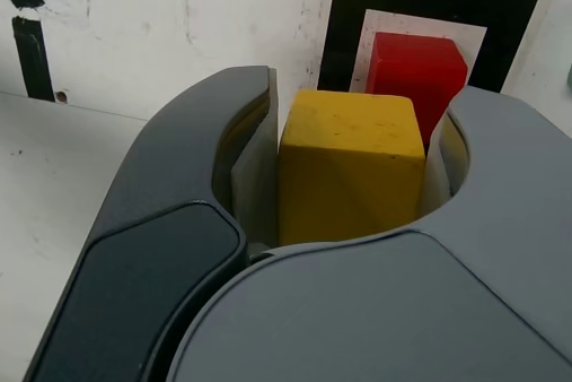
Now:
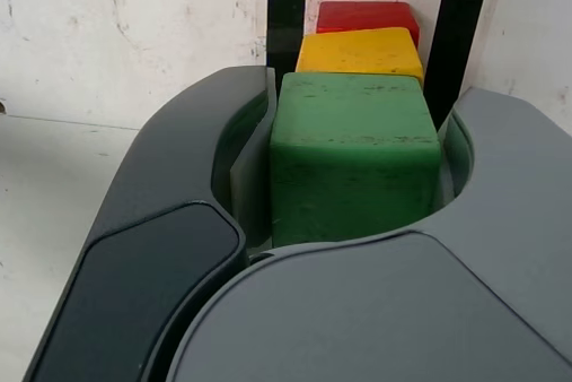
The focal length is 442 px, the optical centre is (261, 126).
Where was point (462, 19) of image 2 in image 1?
[498, 59]
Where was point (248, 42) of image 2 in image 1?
[305, 61]
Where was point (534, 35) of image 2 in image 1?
[560, 78]
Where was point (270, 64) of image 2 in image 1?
[321, 82]
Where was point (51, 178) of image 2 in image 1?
[99, 165]
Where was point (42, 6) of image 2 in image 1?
[118, 10]
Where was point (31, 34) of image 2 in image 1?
[103, 34]
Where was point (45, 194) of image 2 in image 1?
[91, 180]
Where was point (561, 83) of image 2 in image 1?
out of view
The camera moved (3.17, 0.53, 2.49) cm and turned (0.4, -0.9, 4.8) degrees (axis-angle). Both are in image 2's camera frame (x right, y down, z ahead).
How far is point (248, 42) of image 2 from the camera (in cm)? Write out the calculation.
Same point in image 1: (305, 61)
Lens distortion: small
With the camera's turn undone = (305, 61) rotated by (-0.4, 0.9, -4.8) degrees = (306, 60)
Shift in x = 306 − 248 = 58 px
Pixels from centre = 306 − 261 = 45 px
Depth = (focal length × move right − pixels from centre × move ahead) ÷ shift = (442 × 3.17 − 45 × 2.49) ÷ 58 = (1401.14 − 112.05) ÷ 58 = 1289.09 ÷ 58 = 22.2 cm
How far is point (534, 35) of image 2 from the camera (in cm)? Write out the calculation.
Same point in image 1: (560, 78)
Lens distortion: small
With the camera's turn undone = (560, 78) rotated by (-0.4, 0.9, -4.8) degrees = (565, 55)
Shift in x = 565 − 534 = 31 px
Pixels from centre = 565 − 261 = 304 px
Depth = (focal length × move right − pixels from centre × move ahead) ÷ shift = (442 × 3.17 − 304 × 2.49) ÷ 31 = (1401.14 − 756.96) ÷ 31 = 644.18 ÷ 31 = 20.8 cm
